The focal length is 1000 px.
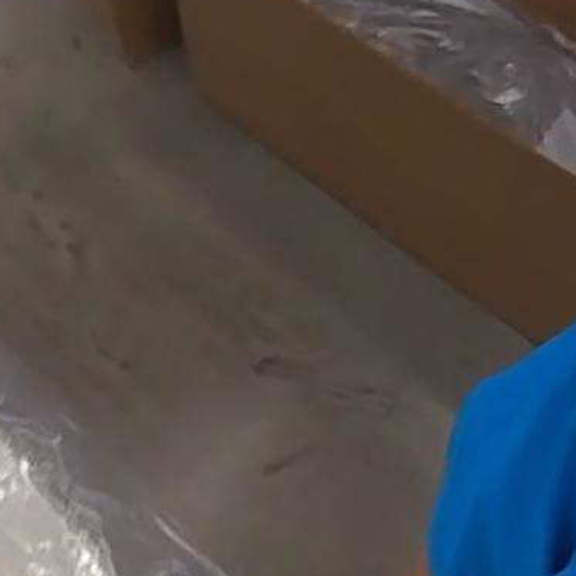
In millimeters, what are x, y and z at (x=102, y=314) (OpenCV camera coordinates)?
(-299, 41, 1620)

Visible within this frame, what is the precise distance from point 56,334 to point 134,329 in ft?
0.438

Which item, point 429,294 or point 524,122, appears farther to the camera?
point 429,294

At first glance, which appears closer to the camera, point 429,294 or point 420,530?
point 420,530

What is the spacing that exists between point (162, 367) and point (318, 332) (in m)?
0.247

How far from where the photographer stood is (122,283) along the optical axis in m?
1.622

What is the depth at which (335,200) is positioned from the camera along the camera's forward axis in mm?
1676

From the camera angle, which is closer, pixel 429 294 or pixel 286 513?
pixel 286 513

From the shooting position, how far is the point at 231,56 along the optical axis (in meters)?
1.584

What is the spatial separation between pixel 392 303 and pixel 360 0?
0.506 meters

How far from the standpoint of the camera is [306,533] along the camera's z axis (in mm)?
1417

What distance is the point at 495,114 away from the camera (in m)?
1.484

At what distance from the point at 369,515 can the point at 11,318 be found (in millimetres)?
661

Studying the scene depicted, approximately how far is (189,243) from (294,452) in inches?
16.00

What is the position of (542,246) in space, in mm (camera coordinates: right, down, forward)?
(342, -56, 1321)

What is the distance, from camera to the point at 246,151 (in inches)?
66.61

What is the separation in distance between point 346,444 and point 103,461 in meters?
0.350

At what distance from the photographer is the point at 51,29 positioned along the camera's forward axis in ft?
6.092

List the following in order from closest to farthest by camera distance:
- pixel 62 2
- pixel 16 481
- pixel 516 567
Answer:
1. pixel 516 567
2. pixel 16 481
3. pixel 62 2

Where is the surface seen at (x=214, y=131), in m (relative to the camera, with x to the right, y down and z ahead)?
(-0.125, -0.268, 1.698)

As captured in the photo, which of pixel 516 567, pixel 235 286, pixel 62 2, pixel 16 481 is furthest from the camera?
pixel 62 2

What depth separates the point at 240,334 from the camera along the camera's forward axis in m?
1.551

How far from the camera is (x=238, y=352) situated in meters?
1.542
